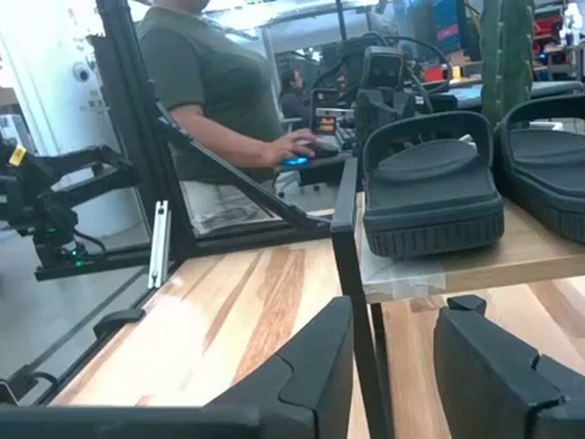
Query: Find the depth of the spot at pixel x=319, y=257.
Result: 26.7 inches.
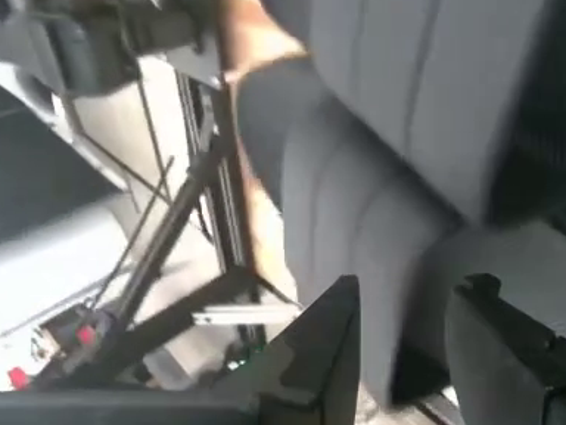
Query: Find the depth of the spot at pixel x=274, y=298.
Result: 27.1 inches.
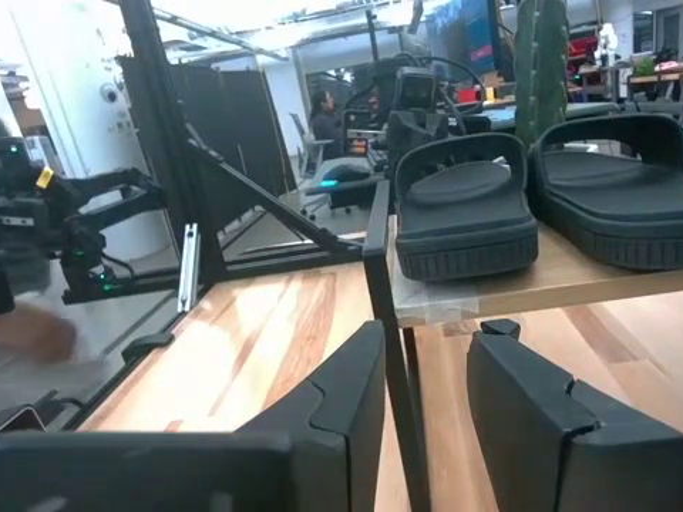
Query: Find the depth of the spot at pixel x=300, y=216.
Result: 30.0 inches.
